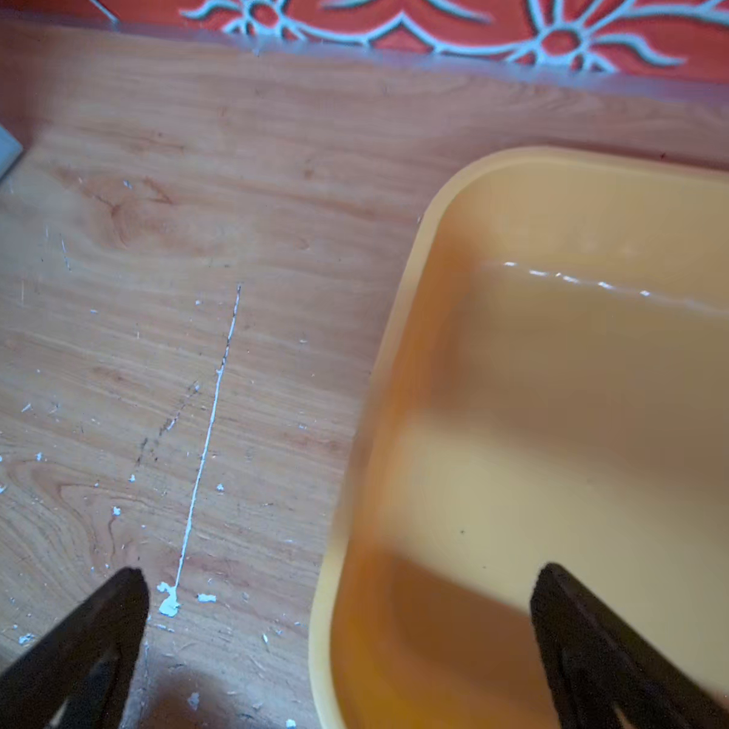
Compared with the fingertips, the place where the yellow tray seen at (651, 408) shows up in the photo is higher.
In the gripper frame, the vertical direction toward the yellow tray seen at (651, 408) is down.
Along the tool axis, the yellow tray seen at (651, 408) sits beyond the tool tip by 120 millimeters.
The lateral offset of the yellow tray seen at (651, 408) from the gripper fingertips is 162 millimeters to the right.
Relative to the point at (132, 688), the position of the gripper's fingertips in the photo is higher.
